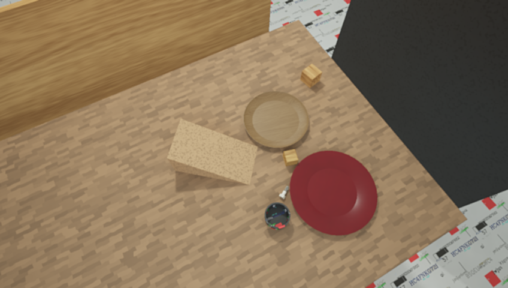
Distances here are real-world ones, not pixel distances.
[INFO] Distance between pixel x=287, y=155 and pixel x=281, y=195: 103 mm
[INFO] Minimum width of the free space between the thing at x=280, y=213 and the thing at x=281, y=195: 21 mm
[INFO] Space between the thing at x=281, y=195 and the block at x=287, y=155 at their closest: 55 mm
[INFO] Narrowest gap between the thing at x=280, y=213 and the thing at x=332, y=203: 19 mm
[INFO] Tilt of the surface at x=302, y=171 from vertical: 80 deg
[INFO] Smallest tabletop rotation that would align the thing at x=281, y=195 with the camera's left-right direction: 59 deg
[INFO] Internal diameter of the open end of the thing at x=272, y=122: 182 mm
